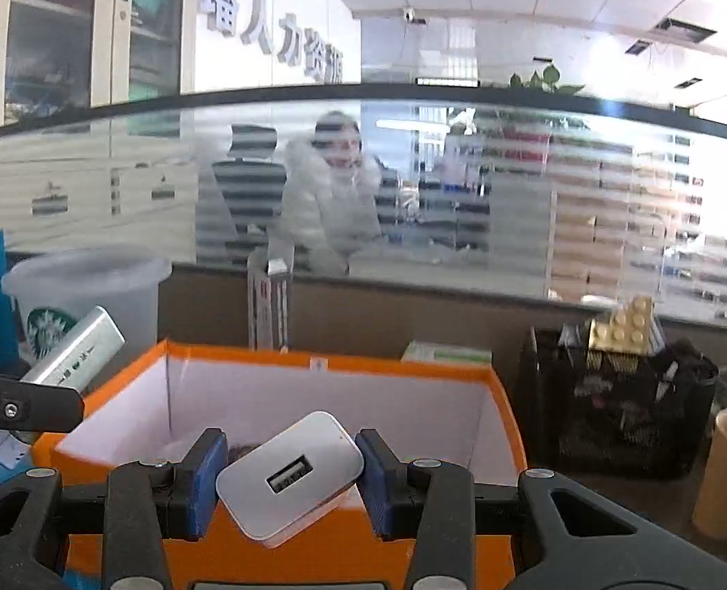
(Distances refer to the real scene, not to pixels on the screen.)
1. Estimate the distance that separates the spot at (463, 446) and the spot at (680, 443). Roughly is fine.
226 millimetres
2. Quick one: depth of the tilted charger at pixel (290, 480)? Roughly is fine. If it isn't there, say 'N/A'.
123 millimetres
3. How far is the spot at (667, 98) located from the spot at (621, 54)? Roughly is fine.
645 millimetres
